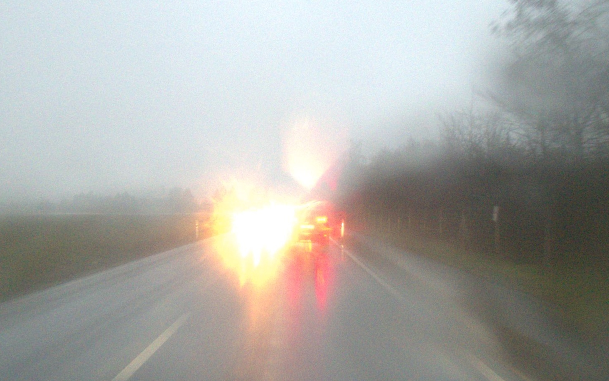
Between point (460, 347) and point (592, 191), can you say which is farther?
point (592, 191)

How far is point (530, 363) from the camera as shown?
7.04 meters

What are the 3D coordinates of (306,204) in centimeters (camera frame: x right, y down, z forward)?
(7, 53, 2554)

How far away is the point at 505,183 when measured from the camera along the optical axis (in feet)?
79.6

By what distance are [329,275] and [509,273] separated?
8340mm

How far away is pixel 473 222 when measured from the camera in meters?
28.3

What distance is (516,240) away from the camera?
2273 cm

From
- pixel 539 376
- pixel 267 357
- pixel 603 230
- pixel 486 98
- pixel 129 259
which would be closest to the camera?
pixel 539 376

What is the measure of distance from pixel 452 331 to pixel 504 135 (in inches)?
1194

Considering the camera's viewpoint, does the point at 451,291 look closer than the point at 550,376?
No

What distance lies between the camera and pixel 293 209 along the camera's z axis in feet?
83.1

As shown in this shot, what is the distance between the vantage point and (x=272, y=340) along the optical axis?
25.4 feet

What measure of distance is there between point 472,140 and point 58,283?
26.5 meters

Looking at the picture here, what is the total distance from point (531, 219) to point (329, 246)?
744 centimetres

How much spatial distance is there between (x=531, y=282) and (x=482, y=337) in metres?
8.29

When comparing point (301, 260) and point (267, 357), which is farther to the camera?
point (301, 260)

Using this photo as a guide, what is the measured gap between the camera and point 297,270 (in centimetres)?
2541

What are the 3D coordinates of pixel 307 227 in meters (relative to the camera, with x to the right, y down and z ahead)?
(0.11, 1.32, 25.34)

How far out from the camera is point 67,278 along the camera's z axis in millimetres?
17320

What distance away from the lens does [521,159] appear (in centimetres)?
2269

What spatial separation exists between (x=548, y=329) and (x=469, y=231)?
1849 centimetres

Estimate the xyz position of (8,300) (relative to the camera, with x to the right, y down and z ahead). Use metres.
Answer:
(-5.76, 2.05, 13.13)

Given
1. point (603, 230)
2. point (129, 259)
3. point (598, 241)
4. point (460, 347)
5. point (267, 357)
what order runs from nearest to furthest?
point (267, 357)
point (460, 347)
point (603, 230)
point (598, 241)
point (129, 259)
